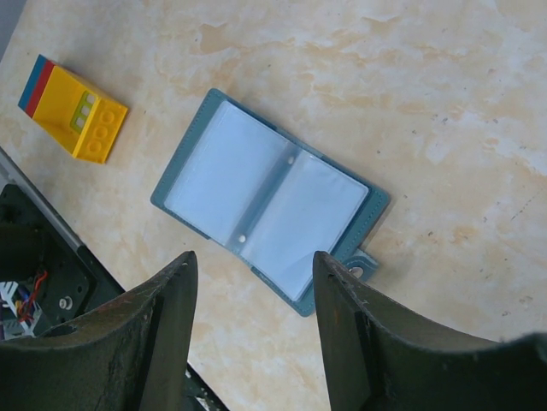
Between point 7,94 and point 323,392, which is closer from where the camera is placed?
point 323,392

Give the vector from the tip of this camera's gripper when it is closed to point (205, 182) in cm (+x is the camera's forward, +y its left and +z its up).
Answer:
(13.1, 4.4, 3.9)

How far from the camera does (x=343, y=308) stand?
0.315 ft

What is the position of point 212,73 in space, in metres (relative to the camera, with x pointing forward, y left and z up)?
(0.329, 0.055, 0.118)

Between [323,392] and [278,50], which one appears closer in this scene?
[323,392]

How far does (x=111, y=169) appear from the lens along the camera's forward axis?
0.374 metres

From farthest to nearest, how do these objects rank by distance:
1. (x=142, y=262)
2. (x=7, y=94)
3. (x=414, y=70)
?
(x=7, y=94), (x=142, y=262), (x=414, y=70)

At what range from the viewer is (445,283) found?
231mm

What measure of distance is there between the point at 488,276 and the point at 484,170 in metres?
0.064

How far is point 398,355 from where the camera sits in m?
0.059

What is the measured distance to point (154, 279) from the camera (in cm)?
11.0

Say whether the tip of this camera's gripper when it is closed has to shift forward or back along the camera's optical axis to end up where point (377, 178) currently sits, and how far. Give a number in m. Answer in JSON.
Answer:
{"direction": "forward", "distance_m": 0.107}

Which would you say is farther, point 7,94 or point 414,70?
point 7,94

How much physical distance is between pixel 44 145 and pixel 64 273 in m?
0.160

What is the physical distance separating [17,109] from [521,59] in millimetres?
535

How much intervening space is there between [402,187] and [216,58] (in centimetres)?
19.8

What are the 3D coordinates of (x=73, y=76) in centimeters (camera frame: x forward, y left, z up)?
(37.4, 20.7, 13.2)

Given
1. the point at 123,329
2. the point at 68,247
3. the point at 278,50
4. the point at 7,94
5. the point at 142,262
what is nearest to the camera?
the point at 123,329

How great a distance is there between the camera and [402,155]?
0.250 meters

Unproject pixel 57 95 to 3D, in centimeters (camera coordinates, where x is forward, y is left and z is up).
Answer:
(39.3, 23.4, 11.9)

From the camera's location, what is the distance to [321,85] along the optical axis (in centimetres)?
28.1

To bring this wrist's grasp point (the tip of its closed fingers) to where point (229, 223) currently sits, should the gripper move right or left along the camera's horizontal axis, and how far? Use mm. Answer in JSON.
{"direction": "left", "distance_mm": 26}

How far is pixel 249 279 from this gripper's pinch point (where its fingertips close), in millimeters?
148

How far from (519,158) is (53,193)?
44.0cm

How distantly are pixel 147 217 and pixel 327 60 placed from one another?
211 millimetres

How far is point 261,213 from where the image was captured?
28.2cm

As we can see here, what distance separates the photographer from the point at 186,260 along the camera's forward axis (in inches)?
5.01
